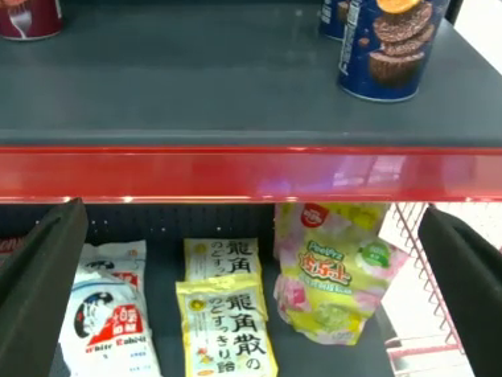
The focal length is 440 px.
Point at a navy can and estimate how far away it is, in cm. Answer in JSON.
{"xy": [393, 19], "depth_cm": 30.5}
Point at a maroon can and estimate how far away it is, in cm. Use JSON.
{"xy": [27, 13], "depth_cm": 40.8}
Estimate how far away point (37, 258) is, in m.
0.10
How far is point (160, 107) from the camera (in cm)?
32.8
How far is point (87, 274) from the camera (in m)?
0.64
